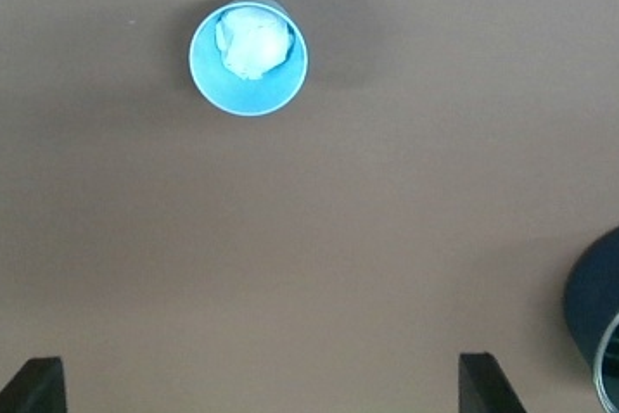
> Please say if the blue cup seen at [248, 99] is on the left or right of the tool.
Should be left.
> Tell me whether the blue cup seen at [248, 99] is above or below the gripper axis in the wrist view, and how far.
Approximately 1.4in up.
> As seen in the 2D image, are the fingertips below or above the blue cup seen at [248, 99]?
In the 2D image, the fingertips are below the blue cup seen at [248, 99].
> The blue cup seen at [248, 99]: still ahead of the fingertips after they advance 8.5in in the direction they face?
Yes
